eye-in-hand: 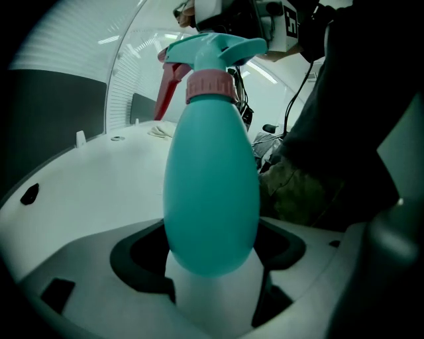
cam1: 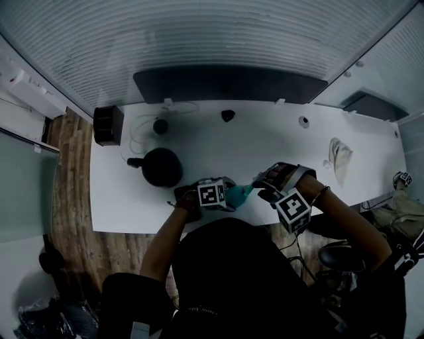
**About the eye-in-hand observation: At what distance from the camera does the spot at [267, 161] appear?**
150 cm

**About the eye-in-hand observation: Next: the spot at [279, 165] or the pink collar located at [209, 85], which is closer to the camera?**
the pink collar located at [209, 85]

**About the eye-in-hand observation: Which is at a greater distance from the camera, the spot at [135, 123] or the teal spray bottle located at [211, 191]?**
the spot at [135, 123]

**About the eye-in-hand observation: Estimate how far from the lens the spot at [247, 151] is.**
7 cm

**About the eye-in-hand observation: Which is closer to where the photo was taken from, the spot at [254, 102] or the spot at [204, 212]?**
the spot at [204, 212]

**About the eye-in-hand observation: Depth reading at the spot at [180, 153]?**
6 cm

